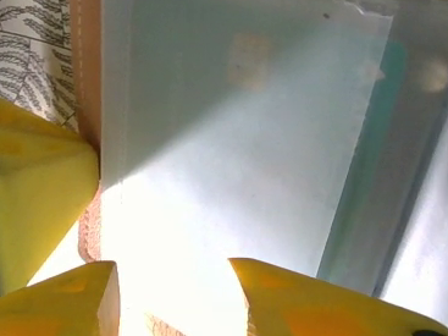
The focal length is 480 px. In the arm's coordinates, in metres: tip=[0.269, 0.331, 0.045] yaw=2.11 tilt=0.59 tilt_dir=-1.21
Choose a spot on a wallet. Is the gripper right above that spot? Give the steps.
Wallet: at (261, 89)
Where the gripper would land: (233, 217)
Offset right in the image: about 0.006 m
Offset up in the image: about 0.034 m
Image right, in the arm's axes = (cos(yaw), sin(yaw)) = (cos(2.11), sin(2.11)) = (-0.513, 0.858)
Image up, in the arm's axes = (-sin(yaw), cos(yaw)) = (-0.858, -0.513)
Move = offset right * image right + offset up * image up = 0.006 * (-0.513, 0.858) + 0.034 * (-0.858, -0.513) = (-0.032, -0.012) m
New position = tip + move = (0.269, 0.331) + (-0.032, -0.012) = (0.237, 0.319) m
Distance to move = sqrt((-0.032)^2 + (-0.012)^2) = 0.034 m
Lined up (within 0.02 m)? 0.034 >= 0.02, so no
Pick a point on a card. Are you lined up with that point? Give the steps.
Card: at (394, 70)
Where the gripper would land: (233, 217)
Offset right in the image: about 0.031 m
Offset up in the image: about 0.041 m
Image right, in the arm's axes = (cos(yaw), sin(yaw)) = (cos(2.11), sin(2.11)) = (-0.513, 0.858)
Image up, in the arm's axes = (-sin(yaw), cos(yaw)) = (-0.858, -0.513)
Move = offset right * image right + offset up * image up = 0.031 * (-0.513, 0.858) + 0.041 * (-0.858, -0.513) = (-0.051, 0.006) m
New position = tip + move = (0.269, 0.331) + (-0.051, 0.006) = (0.218, 0.337) m
Distance to move = sqrt((-0.051)^2 + 0.006^2) = 0.051 m
Lined up (within 0.02 m)? 0.051 >= 0.02, so no
